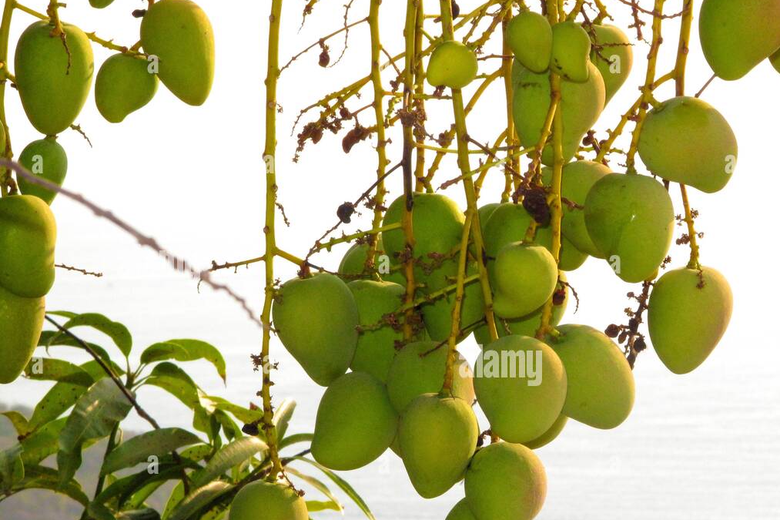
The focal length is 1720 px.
How long is the green mango located at 53,75 in actual size in m? Just the number.
0.10
Could you tell me whether the green mango located at 53,75 would fit into a gap 0.041 meters wide?
no
What's the depth to the green mango located at 53,75 in m? Just the number.
1.49
